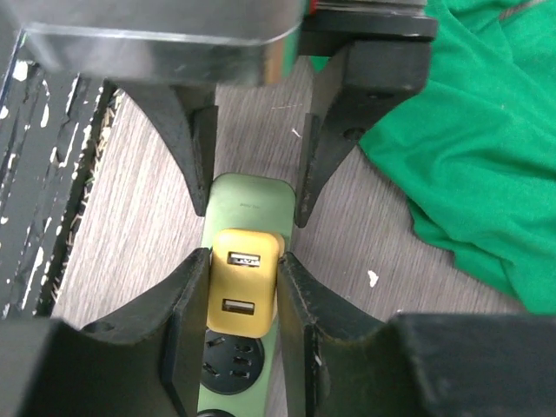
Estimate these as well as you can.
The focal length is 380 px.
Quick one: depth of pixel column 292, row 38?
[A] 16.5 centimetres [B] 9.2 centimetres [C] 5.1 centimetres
C
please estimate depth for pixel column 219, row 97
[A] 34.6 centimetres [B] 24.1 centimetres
B
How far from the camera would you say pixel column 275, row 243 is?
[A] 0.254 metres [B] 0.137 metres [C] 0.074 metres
B
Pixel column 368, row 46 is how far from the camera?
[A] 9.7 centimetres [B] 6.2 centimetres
A
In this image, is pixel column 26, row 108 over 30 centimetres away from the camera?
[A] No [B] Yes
A
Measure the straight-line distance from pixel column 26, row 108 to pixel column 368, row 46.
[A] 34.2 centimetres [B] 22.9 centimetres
B
